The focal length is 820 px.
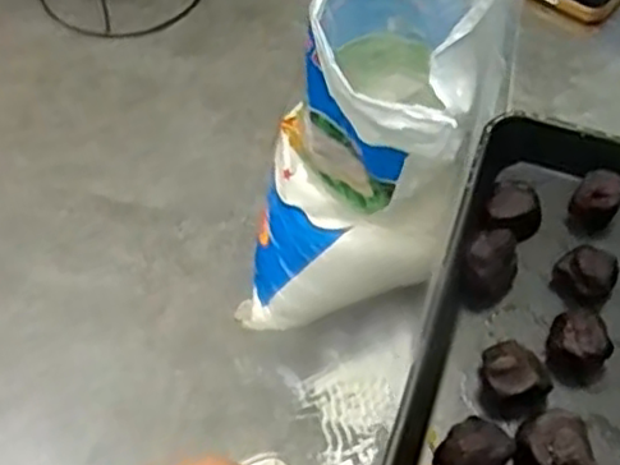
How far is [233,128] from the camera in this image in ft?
4.87

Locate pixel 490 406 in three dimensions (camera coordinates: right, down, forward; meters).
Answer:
(0.087, 0.084, 0.403)

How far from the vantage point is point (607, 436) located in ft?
1.29

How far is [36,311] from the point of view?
122.9cm

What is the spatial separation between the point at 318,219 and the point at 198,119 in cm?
42.5

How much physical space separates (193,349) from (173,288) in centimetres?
11.2

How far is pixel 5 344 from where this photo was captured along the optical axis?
3.951ft

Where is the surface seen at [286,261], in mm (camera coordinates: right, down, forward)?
(-34, 42, 1209)

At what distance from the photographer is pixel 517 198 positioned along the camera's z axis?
44.8 centimetres

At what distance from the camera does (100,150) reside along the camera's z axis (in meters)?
1.42

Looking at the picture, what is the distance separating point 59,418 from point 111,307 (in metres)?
0.18

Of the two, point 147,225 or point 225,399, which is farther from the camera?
point 147,225

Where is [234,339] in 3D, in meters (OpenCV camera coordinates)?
(-0.115, 0.162, 1.253)

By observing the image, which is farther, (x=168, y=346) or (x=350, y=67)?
(x=168, y=346)

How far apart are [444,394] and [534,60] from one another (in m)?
0.25

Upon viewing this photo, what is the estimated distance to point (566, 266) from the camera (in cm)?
42.5

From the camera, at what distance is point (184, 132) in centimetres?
145.8

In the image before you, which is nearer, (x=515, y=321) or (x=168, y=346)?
(x=515, y=321)

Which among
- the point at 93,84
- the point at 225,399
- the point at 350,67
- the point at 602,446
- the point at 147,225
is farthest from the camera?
the point at 93,84

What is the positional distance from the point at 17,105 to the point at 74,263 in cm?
35.9

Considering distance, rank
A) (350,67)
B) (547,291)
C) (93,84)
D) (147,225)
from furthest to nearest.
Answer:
(93,84) → (147,225) → (350,67) → (547,291)

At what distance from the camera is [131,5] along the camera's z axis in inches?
63.33

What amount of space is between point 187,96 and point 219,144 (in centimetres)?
12.5
